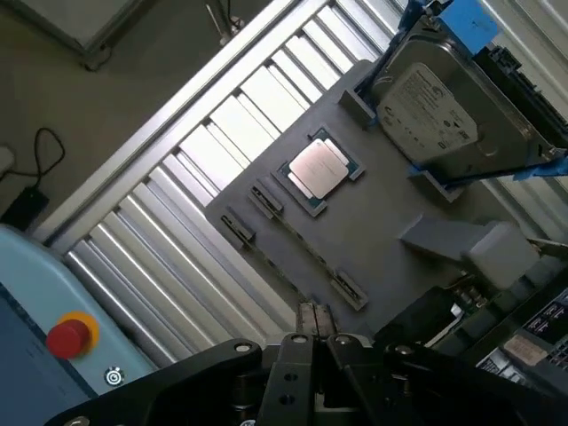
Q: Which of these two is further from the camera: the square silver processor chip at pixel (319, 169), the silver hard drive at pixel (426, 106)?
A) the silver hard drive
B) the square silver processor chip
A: B)
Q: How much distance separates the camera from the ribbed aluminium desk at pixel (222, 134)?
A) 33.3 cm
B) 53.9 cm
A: A)
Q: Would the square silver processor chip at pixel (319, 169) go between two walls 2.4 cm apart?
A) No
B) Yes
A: A)
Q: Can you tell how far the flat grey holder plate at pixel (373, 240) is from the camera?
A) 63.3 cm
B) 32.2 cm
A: B)
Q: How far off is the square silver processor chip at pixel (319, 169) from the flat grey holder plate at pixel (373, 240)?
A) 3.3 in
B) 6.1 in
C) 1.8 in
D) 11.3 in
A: A)
